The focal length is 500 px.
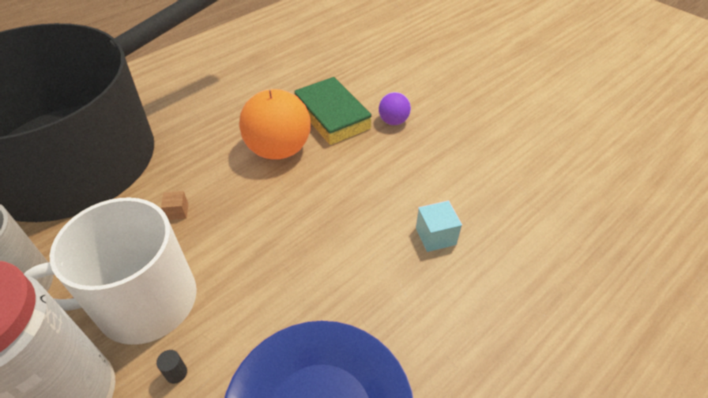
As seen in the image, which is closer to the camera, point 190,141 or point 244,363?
point 244,363

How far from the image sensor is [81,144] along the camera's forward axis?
0.47m

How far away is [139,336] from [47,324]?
0.12 metres

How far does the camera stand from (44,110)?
0.62 m

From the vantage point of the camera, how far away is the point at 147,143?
56.7 cm

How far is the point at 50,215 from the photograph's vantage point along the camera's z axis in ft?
1.68

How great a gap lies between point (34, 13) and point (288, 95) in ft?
8.11

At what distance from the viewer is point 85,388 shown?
14.03 inches

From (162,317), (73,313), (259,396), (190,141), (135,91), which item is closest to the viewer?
(259,396)

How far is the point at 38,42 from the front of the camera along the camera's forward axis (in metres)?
0.57

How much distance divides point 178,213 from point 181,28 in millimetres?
2053

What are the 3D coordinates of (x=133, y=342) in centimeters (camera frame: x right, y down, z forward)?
(-18.9, 12.3, 42.5)

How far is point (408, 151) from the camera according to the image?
589 millimetres

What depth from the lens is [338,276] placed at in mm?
474

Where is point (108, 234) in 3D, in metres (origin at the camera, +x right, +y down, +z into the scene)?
(-0.217, 0.031, 0.438)

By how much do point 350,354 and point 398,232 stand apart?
0.473 ft

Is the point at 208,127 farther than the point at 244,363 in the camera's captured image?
Yes

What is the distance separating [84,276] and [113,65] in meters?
0.27

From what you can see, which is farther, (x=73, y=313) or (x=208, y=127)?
(x=208, y=127)

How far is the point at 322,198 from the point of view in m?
0.54

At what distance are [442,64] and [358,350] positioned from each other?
0.45 metres

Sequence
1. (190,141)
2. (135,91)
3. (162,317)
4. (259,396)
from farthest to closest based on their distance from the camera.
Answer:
1. (190,141)
2. (135,91)
3. (162,317)
4. (259,396)

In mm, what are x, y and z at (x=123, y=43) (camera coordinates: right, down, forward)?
(-251, -169, 539)
